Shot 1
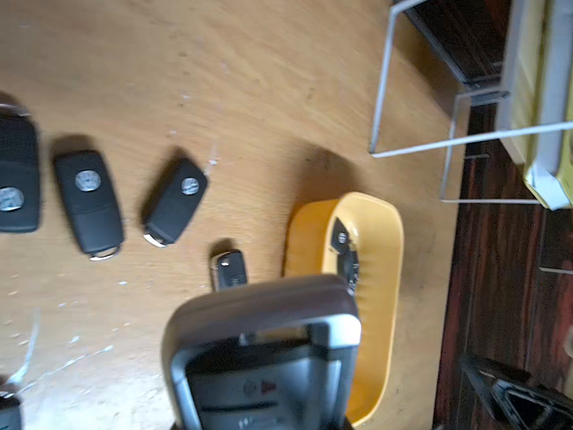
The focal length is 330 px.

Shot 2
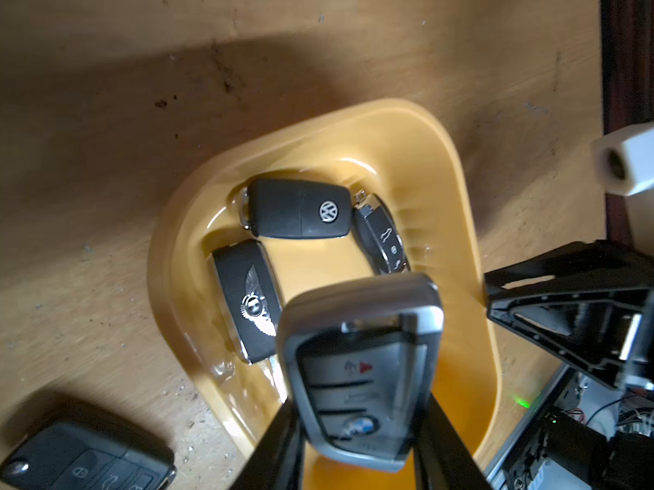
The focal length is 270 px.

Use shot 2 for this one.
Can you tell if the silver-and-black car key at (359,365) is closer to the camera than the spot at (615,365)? yep
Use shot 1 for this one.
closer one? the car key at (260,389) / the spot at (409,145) The car key at (260,389) is nearer.
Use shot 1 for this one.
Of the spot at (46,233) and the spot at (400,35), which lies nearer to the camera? The spot at (46,233), I think.
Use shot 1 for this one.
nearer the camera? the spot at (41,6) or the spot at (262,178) The spot at (41,6) is closer.
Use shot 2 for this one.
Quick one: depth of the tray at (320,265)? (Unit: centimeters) Roughly 19.3cm.
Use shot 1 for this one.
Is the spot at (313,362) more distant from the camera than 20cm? nope
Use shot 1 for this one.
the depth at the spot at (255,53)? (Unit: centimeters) That's 33.3cm.
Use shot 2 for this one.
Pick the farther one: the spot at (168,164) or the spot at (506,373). The spot at (506,373), by depth.
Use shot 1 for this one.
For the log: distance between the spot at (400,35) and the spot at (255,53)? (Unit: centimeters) approx 32.0cm
